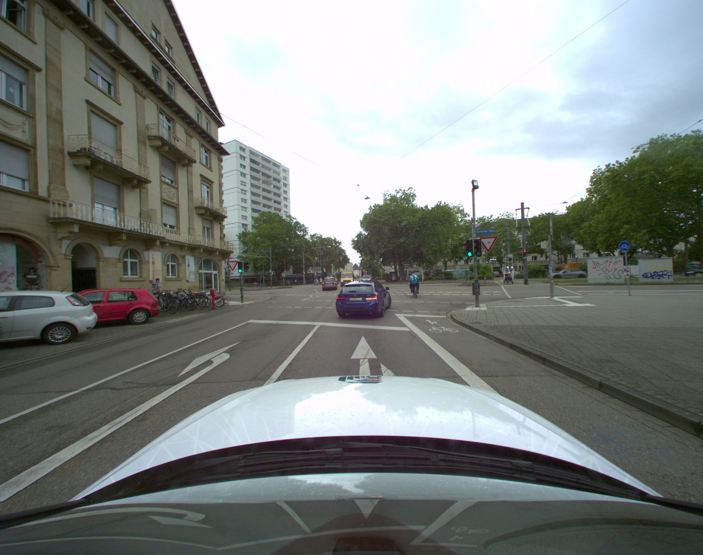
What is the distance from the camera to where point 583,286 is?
19885 millimetres

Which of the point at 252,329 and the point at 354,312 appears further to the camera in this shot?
the point at 354,312

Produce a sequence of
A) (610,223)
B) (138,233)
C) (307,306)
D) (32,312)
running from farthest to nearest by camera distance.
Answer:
1. (610,223)
2. (138,233)
3. (307,306)
4. (32,312)

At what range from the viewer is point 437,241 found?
166ft

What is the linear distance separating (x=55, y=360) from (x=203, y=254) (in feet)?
66.2

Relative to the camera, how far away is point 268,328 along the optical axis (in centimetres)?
870

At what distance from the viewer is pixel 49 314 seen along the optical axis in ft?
24.1

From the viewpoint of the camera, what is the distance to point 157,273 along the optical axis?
18.8 m

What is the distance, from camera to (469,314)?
9.43 meters

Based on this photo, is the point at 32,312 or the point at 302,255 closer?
the point at 32,312

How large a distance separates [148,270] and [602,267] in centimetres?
3380

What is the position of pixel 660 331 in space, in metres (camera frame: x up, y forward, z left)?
(-1.15, 5.56, -6.42)

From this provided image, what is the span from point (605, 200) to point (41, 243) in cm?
7752

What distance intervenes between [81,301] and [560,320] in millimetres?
14202

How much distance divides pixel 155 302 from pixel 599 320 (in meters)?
15.3

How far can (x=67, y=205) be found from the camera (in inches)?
488

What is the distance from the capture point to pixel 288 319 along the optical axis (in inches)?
414

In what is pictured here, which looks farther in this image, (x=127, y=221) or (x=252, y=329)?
(x=127, y=221)

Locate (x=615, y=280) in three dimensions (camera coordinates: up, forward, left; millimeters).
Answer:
(-322, 20382, -20054)

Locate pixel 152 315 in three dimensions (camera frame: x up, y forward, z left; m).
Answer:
(-1.62, 10.85, 8.42)

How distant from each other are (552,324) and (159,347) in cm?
1014

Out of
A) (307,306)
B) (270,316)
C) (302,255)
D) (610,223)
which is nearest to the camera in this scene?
(270,316)

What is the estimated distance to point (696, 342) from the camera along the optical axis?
4639 millimetres
